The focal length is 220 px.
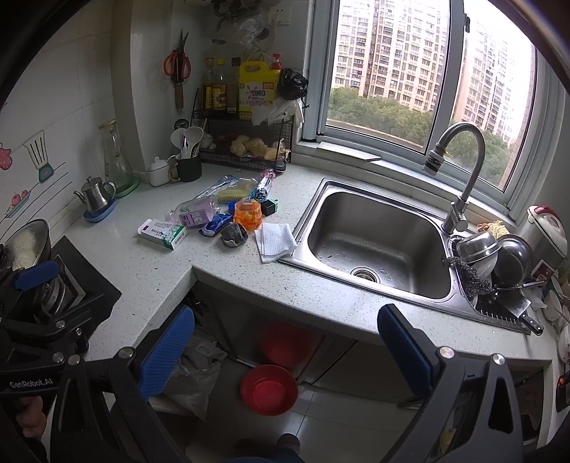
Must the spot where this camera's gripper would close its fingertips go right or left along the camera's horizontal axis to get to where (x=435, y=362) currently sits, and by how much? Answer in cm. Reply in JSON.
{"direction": "right", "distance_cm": 5.5}

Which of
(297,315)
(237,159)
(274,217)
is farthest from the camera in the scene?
(237,159)

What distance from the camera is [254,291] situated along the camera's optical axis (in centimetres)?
37.3

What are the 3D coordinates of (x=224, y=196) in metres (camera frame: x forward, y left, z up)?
(0.550, 0.167, 0.126)

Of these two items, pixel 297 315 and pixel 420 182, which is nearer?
pixel 297 315

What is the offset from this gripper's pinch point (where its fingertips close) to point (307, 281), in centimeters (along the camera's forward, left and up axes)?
(26.7, -3.8, -3.4)

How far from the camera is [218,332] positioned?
0.67 meters

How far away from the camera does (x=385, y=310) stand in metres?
0.10

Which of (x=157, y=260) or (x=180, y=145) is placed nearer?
(x=157, y=260)

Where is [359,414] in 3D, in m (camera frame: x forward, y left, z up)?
(0.767, -0.353, -0.830)

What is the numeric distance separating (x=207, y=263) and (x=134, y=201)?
399 millimetres

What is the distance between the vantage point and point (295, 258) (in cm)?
43.4

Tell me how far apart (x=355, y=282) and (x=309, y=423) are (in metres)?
0.83

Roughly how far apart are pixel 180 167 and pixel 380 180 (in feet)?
2.24

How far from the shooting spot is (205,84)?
0.59m

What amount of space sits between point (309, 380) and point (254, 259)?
2.165ft

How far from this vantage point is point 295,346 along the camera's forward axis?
52.1 cm

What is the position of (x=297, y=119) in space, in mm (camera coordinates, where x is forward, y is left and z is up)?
(593, -32, 387)

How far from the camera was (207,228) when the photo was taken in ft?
1.52

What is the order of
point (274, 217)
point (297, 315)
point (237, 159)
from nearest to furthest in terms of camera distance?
point (297, 315)
point (274, 217)
point (237, 159)

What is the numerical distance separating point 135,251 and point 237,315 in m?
0.29

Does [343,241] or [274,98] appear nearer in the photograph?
[274,98]

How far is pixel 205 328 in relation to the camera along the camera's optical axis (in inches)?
27.45

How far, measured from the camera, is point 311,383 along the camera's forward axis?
83.3 centimetres

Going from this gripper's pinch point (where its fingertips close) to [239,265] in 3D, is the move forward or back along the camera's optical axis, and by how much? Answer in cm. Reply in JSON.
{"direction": "forward", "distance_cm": 28.4}

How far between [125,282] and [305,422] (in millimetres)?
936

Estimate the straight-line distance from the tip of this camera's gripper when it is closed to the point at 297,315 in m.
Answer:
0.25
